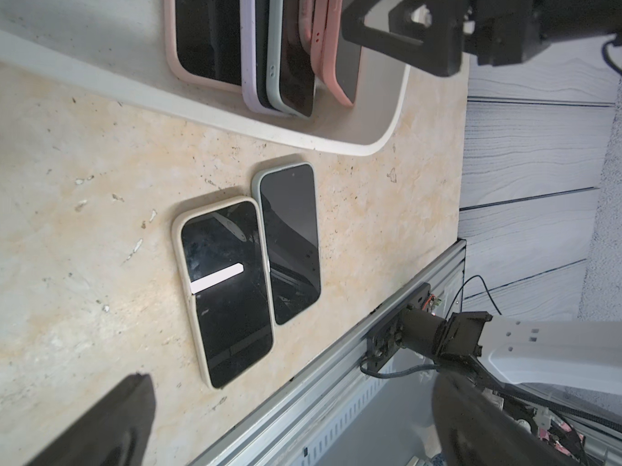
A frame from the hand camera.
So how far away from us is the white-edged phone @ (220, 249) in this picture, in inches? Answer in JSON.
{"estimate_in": 9.5}

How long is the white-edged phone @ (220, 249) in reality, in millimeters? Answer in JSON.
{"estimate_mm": 146}

